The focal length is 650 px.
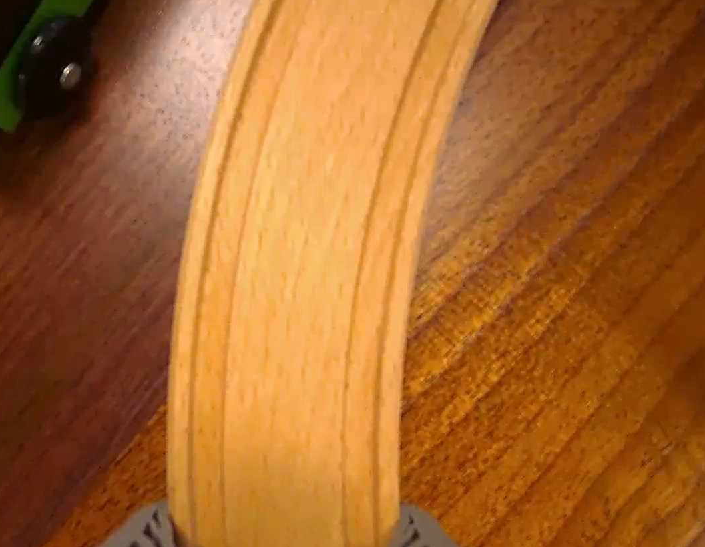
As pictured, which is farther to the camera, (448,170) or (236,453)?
(448,170)

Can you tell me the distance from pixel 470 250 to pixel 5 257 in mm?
90

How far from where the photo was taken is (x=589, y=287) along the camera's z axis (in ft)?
0.418

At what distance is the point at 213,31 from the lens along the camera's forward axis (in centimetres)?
12.6

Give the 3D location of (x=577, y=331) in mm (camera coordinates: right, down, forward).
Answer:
(44, 11, 126)

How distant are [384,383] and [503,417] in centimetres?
2.9

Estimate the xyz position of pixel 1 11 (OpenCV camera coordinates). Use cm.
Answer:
(-5.3, -4.2, 9.5)

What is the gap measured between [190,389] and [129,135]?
2.03 inches

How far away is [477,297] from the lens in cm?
12.5

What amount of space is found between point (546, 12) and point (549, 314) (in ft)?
0.196

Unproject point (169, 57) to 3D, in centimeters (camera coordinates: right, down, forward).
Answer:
(-3.5, -4.3, 12.5)

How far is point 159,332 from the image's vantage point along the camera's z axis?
0.119 meters

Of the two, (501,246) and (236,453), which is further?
(501,246)

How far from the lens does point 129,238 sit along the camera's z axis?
12.1 centimetres

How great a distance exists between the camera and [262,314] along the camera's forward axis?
108mm

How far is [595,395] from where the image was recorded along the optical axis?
0.412ft

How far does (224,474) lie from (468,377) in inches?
1.94

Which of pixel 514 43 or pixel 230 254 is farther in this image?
pixel 514 43

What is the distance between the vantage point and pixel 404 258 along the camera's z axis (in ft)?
0.366

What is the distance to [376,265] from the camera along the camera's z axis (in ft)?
0.362
